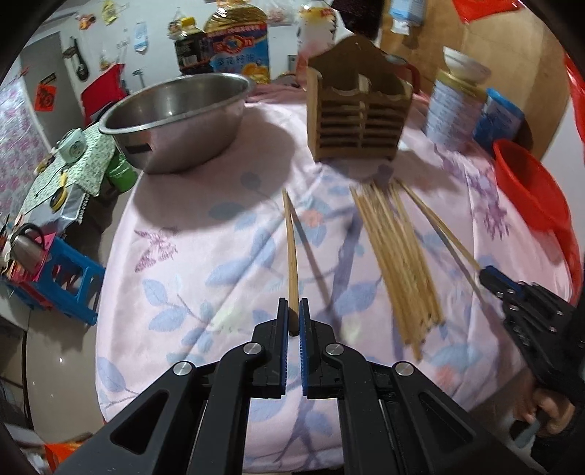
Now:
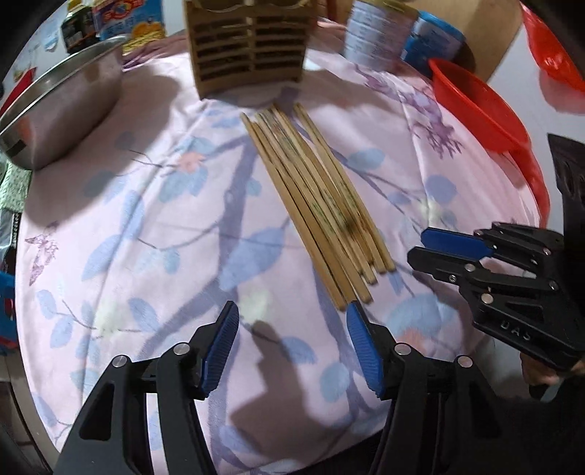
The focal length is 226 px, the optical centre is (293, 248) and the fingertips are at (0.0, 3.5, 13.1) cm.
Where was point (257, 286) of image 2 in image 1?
[355, 319]
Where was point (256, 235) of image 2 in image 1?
[359, 285]
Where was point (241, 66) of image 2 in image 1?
[352, 142]
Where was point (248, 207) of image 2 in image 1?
[354, 263]
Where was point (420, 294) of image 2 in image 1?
[457, 343]
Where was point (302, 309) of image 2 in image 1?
[380, 339]
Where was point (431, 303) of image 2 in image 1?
[464, 350]
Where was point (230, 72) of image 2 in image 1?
[343, 145]
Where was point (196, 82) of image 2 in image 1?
[312, 144]
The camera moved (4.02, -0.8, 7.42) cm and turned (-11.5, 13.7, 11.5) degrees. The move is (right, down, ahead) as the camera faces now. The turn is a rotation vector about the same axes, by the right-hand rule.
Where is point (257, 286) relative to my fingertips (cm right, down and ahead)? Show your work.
Match in image 1: (355, 319)
Lens distortion: too large to triangulate
Depth ≈ 14.5 cm
Right of the camera = (x - centre x) * depth / focal length = (257 - 293) * 14.5 / 226 = -2.3 cm
Down from the camera = (y - centre y) * depth / focal length = (286 - 248) * 14.5 / 226 = 2.4 cm
Offset = (right, down, depth) - fingertips = (-2.3, 2.4, 14.5) - (0.0, 3.5, 13.1) = (-2.3, -1.1, 1.4) cm
Is that point where the fingertips would close? no
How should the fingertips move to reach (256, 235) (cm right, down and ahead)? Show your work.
Match in image 1: (359, 285)
Lens distortion: too large to triangulate
Depth ≈ 15.8 cm
Right of the camera = (x - centre x) * depth / focal length = (256 - 293) * 15.8 / 226 = -2.6 cm
Down from the camera = (y - centre y) * depth / focal length = (235 - 248) * 15.8 / 226 = -0.9 cm
Offset = (right, down, depth) - fingertips = (-2.6, -0.9, 15.8) - (0.0, 3.5, 13.1) = (-2.6, -4.4, 2.7) cm
Is that point where the fingertips would close? no
